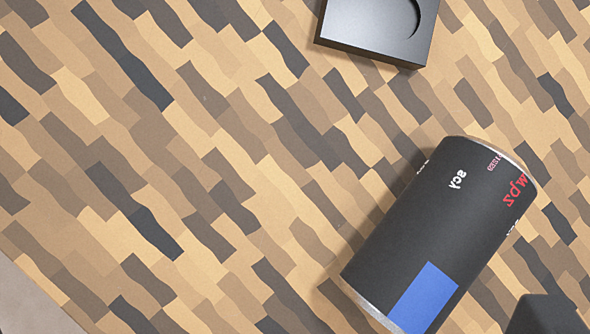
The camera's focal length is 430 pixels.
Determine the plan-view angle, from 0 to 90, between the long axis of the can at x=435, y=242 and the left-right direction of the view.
51 degrees.
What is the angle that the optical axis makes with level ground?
79 degrees.
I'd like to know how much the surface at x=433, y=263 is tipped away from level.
16 degrees.
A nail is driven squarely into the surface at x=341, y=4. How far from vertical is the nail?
0 degrees.
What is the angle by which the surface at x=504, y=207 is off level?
7 degrees.
